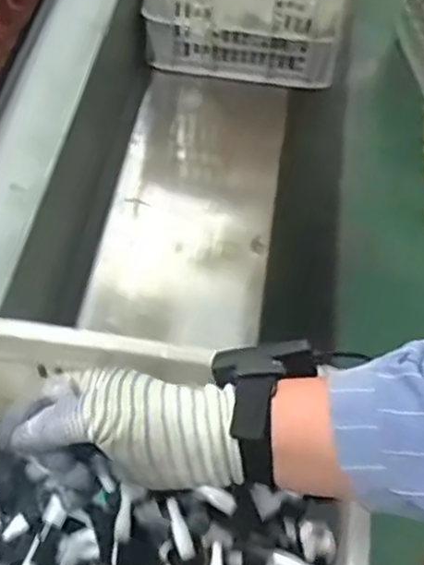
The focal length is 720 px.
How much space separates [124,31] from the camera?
1133 millimetres

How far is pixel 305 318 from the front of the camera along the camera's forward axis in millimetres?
1812

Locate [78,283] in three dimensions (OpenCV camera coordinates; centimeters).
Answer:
(-17.7, 0.2, 95.2)

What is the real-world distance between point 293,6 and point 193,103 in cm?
21.6

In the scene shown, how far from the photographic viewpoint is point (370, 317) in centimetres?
185.3

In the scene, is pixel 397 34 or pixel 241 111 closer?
pixel 241 111

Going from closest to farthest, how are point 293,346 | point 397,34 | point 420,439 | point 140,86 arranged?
point 420,439 < point 293,346 < point 140,86 < point 397,34

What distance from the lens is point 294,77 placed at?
1.236m

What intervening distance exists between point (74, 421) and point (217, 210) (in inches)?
28.31

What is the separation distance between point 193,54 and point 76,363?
765 mm

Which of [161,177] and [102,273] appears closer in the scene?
[102,273]

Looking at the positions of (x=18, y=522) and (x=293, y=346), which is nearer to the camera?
(x=293, y=346)

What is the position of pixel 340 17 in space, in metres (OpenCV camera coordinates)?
(0.195, -0.402, 1.111)

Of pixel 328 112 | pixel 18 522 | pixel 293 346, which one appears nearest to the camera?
pixel 293 346

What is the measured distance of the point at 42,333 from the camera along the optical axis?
1.969ft

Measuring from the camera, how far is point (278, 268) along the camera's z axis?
1765mm

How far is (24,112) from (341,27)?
0.558 m

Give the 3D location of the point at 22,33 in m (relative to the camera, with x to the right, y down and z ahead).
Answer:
(-0.267, -0.350, 1.031)

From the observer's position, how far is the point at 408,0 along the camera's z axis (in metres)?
2.288

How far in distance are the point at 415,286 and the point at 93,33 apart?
1127mm

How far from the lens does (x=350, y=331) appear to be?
184.9 cm

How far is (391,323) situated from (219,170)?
2.594 feet

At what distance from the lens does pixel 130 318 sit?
3.180ft
